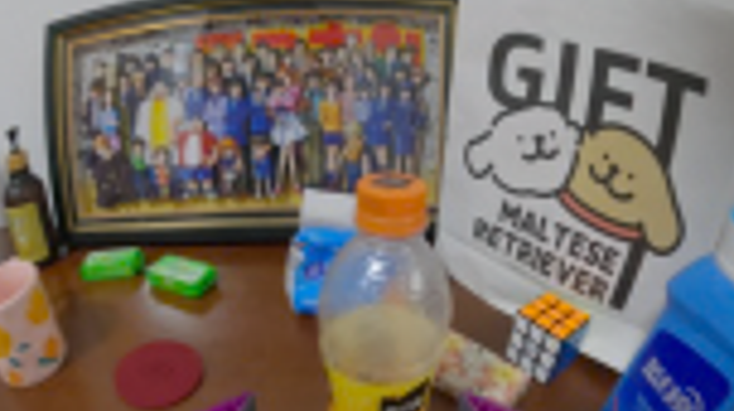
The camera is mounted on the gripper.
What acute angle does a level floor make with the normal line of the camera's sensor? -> 22 degrees
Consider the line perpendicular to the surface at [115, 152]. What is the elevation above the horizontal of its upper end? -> 9 degrees
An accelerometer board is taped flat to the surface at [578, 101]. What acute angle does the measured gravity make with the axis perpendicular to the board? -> 86 degrees
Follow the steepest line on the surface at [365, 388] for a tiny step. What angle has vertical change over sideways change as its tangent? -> 86 degrees
